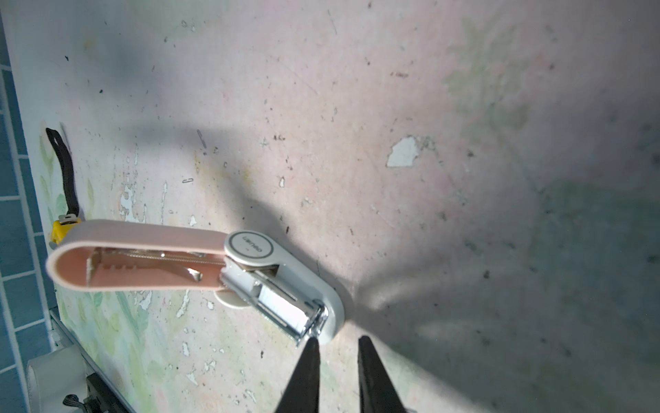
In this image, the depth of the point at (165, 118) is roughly 0.16 m.
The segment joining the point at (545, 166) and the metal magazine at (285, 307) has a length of 0.10 m.
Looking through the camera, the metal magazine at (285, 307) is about 0.10 m away.
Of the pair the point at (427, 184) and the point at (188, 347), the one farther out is the point at (188, 347).
